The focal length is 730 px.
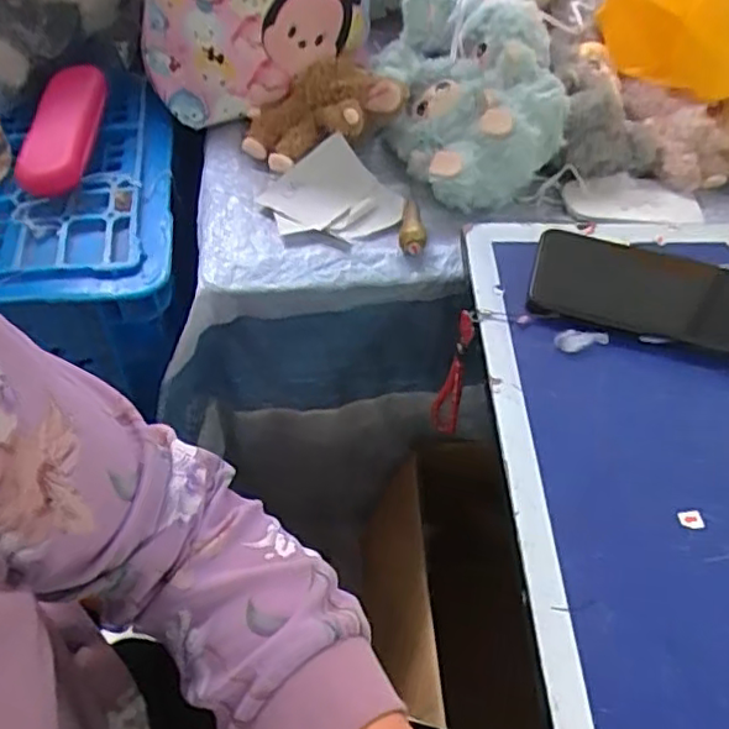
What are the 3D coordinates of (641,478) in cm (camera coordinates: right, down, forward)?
(16.4, 6.7, 43.1)

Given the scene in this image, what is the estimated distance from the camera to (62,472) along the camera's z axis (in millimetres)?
285

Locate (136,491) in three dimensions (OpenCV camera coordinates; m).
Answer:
(-0.104, 0.058, 0.332)

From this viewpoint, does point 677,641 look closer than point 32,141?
Yes

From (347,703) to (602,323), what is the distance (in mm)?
298

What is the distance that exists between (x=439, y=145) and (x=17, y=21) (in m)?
0.365

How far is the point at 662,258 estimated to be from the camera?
0.529m

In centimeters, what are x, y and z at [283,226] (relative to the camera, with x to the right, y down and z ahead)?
(-6.2, -10.6, 56.2)

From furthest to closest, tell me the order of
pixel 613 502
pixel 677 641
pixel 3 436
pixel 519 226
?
pixel 519 226
pixel 613 502
pixel 677 641
pixel 3 436

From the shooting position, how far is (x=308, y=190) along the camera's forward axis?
57.6 cm

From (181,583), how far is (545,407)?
252mm

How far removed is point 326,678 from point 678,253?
1.308 feet

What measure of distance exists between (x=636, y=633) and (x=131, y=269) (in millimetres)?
411

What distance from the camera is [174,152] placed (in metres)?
0.642

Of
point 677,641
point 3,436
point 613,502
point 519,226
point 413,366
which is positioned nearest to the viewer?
point 3,436

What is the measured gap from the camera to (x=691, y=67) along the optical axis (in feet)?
2.151

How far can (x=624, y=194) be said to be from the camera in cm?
59.5

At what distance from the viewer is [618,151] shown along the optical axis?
1.972ft

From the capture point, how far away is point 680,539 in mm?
411

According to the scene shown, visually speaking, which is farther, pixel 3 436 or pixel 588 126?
pixel 588 126

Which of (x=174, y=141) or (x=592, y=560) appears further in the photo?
(x=174, y=141)

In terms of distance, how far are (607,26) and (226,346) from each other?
0.438 m

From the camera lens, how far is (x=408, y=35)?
681 mm
